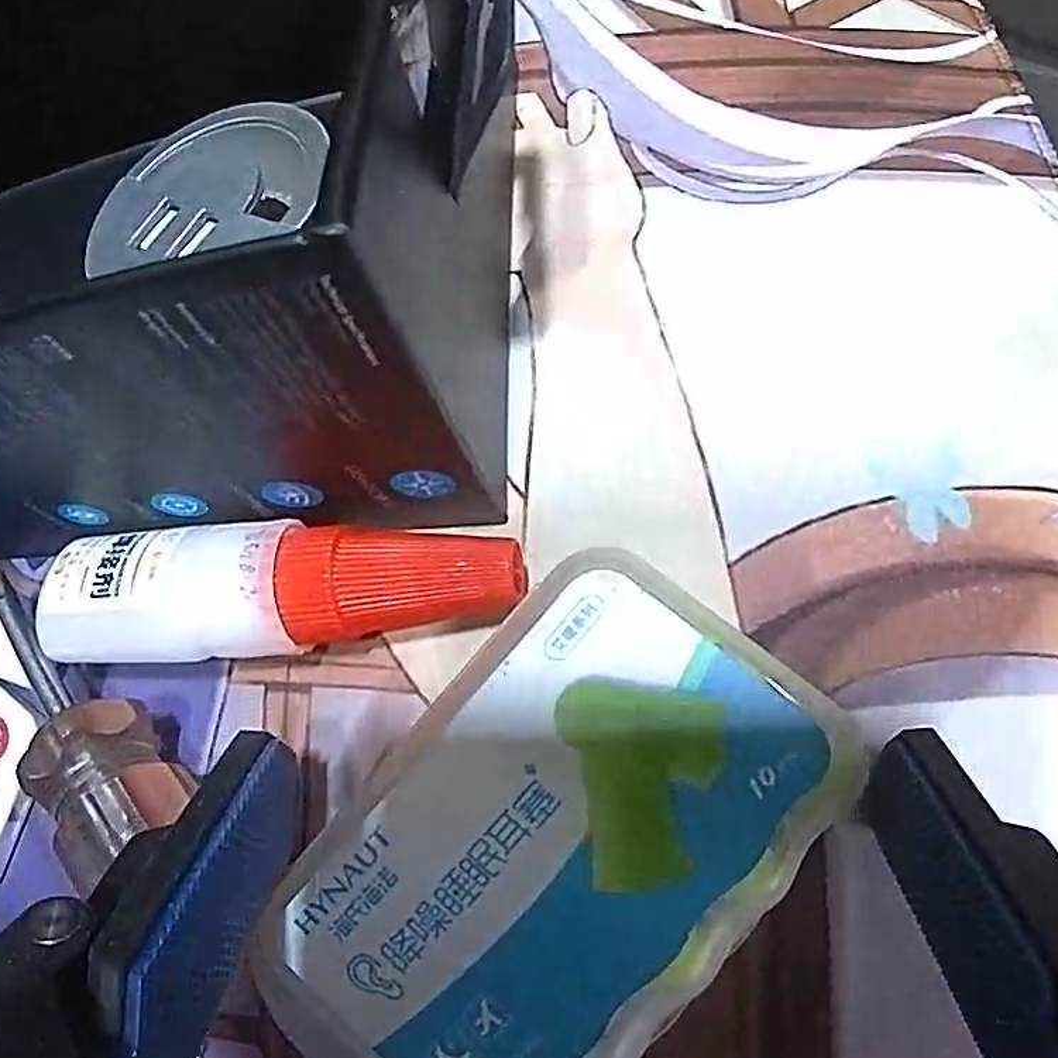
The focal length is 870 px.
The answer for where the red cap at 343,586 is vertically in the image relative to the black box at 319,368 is down.
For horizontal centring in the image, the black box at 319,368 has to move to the right.
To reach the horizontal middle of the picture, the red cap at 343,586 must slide right.
